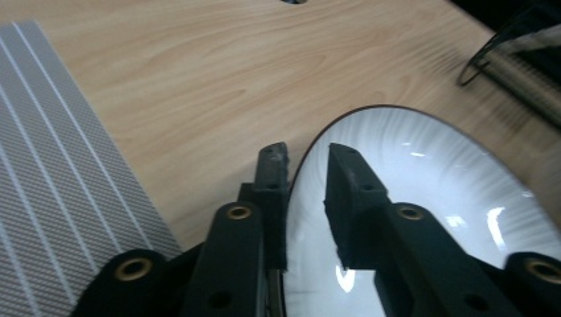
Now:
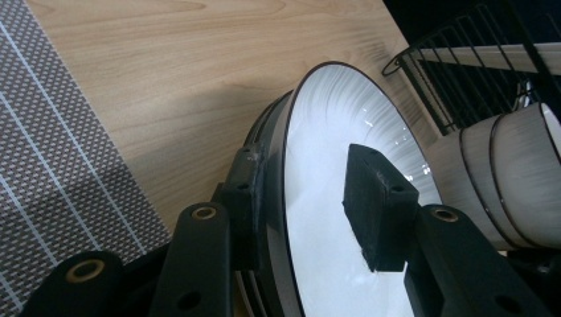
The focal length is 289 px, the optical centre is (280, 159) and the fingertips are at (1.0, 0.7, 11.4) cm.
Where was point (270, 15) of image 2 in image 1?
[309, 73]
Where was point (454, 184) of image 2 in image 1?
out of view
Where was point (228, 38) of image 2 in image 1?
[268, 111]
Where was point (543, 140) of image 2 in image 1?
out of view
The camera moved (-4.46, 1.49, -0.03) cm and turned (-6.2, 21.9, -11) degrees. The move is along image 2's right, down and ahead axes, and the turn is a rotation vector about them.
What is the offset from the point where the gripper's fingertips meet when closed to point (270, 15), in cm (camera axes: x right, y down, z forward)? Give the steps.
Match in image 1: (309, 73)
Lens distortion: small
Without the rotation = (309, 73) rotated by (6.2, -21.9, 11) degrees = (216, 32)
Parallax in x = 216 - 270 = -54 px
Pixels from centre = 216 - 280 = -64 px
Depth = (focal length * move right - pixels from centre * move ahead) / parallax = (289 * (-4.46) - (-64) * (-0.03)) / (-54) = (-1288.94 - 1.92) / (-54) = -1290.86 / (-54) = 23.9 cm
Right of the camera = (x - centre x) * depth / focal length = (270 - 280) * 23.9 / 289 = -0.8 cm
Down from the camera = (y - centre y) * depth / focal length = (15 - 159) * 23.9 / 289 = -11.9 cm
Offset = (right, down, depth) - fingertips = (-0.8, -11.9, 23.9) - (1.0, 0.7, 11.4) = (-1.8, -12.6, 12.5) cm
Would closing now pinch that exact spot? no
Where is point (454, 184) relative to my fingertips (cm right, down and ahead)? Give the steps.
Match in image 1: out of view, so can't triangulate
Estimated depth: about 23.2 cm
Right of the camera = (x - centre x) * depth / focal length = (454 - 280) * 23.2 / 289 = 14.0 cm
Down from the camera = (y - centre y) * depth / focal length = (184 - 159) * 23.2 / 289 = 2.0 cm
Offset = (right, down, depth) - fingertips = (14.0, 2.0, 23.2) - (1.0, 0.7, 11.4) = (13.0, 1.3, 11.8) cm
Would closing now pinch that exact spot? no
